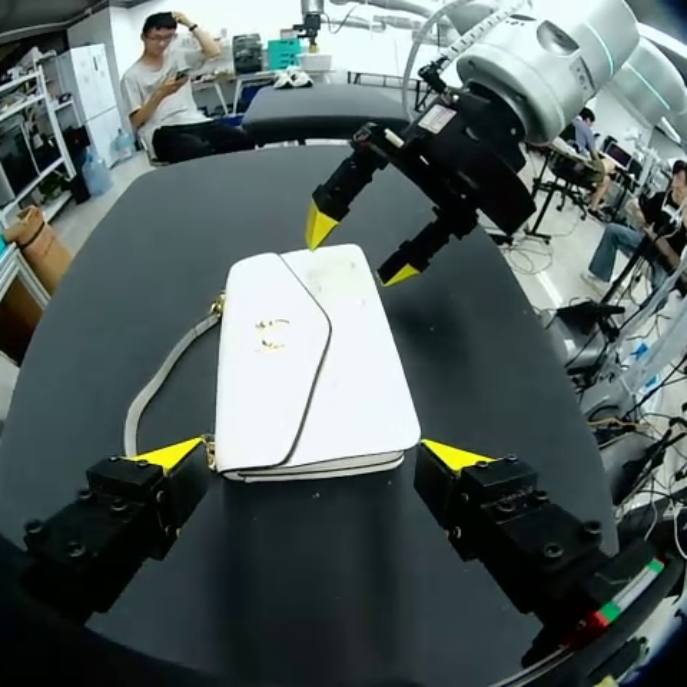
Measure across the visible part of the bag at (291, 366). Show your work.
Actual size: about 13.4 cm
Opposite edges: (217, 375), (398, 354)
Apparent size = sqrt((398 - 217)^2 + (375 - 354)^2) = 182 px
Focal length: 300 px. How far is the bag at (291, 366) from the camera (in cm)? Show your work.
Distance from the camera = focal length * actual size / apparent size = 300 * 13.4 / 182 = 22.1 cm
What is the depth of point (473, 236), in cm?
39.6
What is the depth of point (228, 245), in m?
0.386
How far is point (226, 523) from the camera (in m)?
0.195
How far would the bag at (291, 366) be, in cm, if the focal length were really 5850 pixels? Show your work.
Distance from the camera = focal length * actual size / apparent size = 5850 * 13.4 / 182 = 430.7 cm
